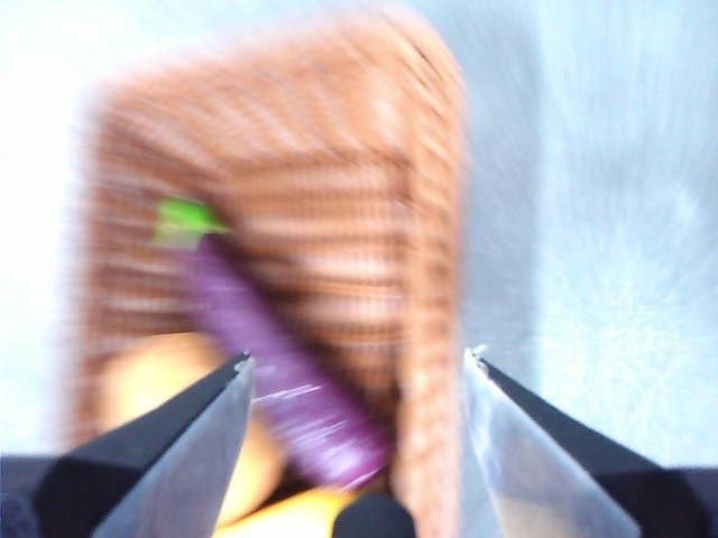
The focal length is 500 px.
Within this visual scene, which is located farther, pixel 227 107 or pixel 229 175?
pixel 229 175

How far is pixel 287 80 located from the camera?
213 mm

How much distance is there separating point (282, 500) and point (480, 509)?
0.089m

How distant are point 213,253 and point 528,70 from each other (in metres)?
0.170

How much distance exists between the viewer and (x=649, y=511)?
66mm

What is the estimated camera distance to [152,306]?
268mm

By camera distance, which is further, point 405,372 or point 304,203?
point 304,203

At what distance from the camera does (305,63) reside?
202 mm

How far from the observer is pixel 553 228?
0.735ft

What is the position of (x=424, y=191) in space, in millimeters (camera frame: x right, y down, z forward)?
(21, -28, 185)

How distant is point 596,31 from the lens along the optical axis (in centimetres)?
22.1

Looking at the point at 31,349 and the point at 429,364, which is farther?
the point at 31,349

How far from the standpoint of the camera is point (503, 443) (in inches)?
4.26

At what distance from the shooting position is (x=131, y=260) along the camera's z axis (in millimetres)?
261

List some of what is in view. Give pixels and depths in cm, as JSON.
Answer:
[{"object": "basket", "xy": [432, 224], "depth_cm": 17.9}, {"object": "eggplant", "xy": [286, 376], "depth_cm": 21.2}]

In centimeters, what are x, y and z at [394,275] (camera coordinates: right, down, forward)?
(1.3, 0.4, 25.0)

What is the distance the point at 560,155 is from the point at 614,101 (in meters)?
0.030
